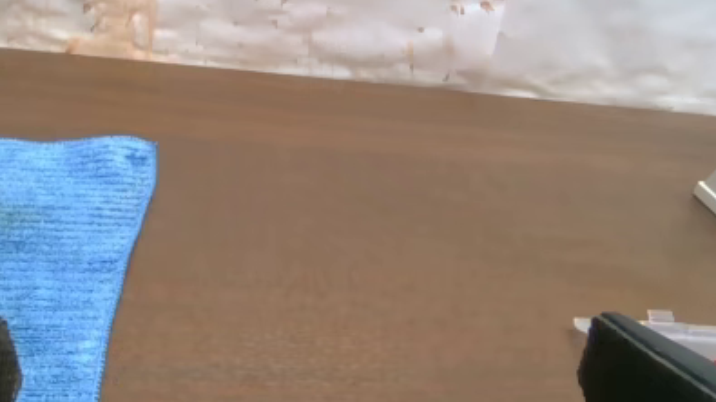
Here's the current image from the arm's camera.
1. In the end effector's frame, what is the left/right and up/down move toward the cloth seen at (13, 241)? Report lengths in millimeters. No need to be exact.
left 176; down 138
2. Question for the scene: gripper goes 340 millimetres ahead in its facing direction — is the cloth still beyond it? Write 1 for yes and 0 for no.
0
